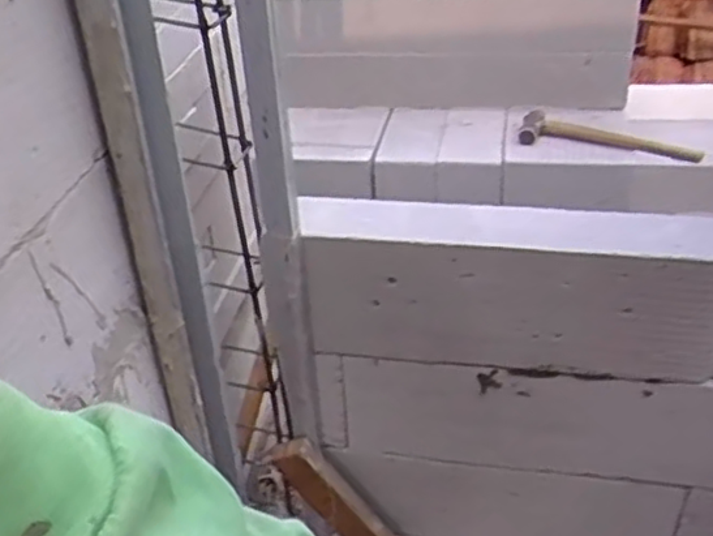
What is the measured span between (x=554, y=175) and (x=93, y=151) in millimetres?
722

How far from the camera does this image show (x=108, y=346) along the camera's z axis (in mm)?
799

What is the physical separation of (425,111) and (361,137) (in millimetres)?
138

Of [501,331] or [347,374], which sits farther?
[347,374]

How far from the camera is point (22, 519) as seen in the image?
210 millimetres

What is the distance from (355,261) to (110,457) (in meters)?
0.806

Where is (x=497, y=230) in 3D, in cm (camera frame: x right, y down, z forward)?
(18.3, -4.9, 102.6)

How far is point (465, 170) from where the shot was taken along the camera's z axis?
1.212 metres

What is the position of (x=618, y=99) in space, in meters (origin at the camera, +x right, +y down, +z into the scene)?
(0.438, -0.281, 1.322)

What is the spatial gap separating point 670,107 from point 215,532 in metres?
1.425

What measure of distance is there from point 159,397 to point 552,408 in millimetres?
541

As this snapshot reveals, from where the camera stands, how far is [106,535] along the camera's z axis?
0.219 m

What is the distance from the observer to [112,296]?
80.7 cm

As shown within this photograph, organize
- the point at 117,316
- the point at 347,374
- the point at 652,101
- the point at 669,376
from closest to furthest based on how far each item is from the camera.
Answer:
the point at 117,316
the point at 669,376
the point at 347,374
the point at 652,101

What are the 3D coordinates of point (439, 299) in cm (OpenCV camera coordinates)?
(11.0, 4.1, 104.1)

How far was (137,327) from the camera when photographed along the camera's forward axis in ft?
2.818

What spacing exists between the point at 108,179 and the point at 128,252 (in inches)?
3.45

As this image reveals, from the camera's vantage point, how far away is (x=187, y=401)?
91.7 cm

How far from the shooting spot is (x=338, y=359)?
1146 millimetres

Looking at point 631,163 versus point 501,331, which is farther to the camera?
point 631,163

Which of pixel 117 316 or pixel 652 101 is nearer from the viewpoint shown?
pixel 117 316

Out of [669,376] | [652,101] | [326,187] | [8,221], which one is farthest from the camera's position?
[652,101]

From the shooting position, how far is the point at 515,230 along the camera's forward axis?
1.020m
